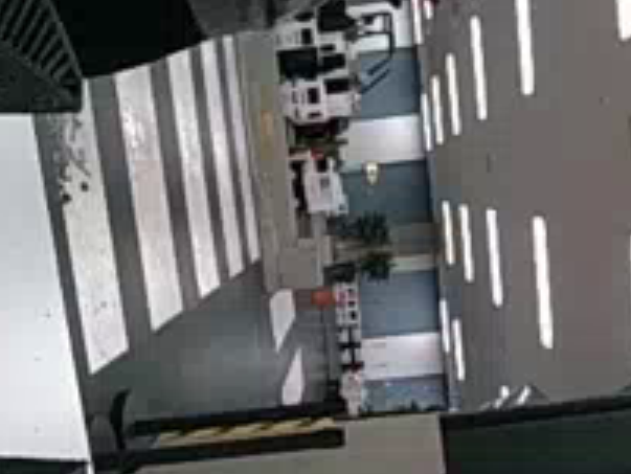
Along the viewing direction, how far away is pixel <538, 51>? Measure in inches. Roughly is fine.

About 234 in

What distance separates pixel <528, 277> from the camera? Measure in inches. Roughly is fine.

About 271 in

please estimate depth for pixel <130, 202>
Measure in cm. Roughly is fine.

About 307 cm

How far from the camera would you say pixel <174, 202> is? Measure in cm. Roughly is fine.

About 378 cm

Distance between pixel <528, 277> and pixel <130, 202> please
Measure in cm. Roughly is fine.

About 489 cm

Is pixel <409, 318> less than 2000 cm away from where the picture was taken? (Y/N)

Y

